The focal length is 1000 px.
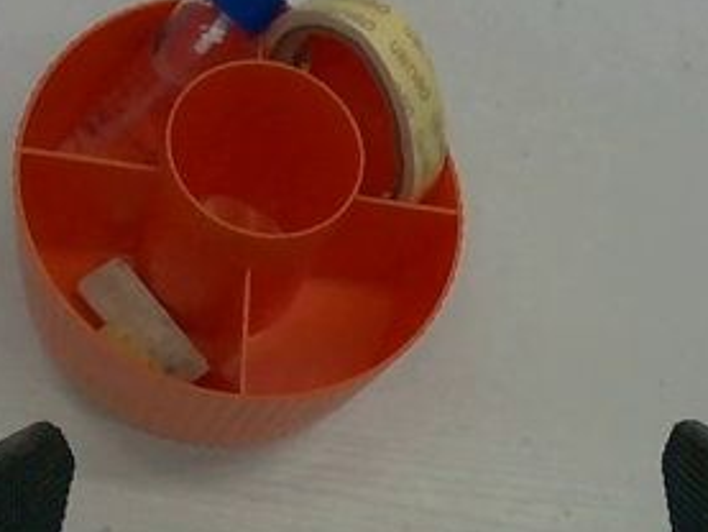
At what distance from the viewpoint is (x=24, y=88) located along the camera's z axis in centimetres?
42.7

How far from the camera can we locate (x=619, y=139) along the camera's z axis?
19.37 inches

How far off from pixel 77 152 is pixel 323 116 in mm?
86

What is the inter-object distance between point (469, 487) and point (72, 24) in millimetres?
261

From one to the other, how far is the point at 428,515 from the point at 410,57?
0.613 ft

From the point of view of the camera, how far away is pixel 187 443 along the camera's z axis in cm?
39.0

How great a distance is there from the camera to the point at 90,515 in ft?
1.23

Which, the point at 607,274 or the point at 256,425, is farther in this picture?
the point at 607,274

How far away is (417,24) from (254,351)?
192mm

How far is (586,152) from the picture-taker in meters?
0.48

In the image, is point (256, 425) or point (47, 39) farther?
point (47, 39)

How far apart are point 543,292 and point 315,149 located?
0.16 meters

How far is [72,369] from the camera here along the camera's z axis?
34.4 centimetres

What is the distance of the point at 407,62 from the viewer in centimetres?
32.7

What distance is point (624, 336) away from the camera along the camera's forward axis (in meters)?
0.46

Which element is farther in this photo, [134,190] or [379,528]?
[379,528]

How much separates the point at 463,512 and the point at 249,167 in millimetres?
166

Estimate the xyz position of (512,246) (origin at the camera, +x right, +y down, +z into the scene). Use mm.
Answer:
(73, -9, 457)

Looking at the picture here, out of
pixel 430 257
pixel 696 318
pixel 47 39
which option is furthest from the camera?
pixel 696 318

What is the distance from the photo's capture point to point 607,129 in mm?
492

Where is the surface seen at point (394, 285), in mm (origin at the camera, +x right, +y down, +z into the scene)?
(16, 8, 384)

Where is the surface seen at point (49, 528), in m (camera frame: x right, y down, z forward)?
(-0.044, 0.038, 0.146)

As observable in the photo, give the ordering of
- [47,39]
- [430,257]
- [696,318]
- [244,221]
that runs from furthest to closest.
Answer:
[696,318], [47,39], [244,221], [430,257]
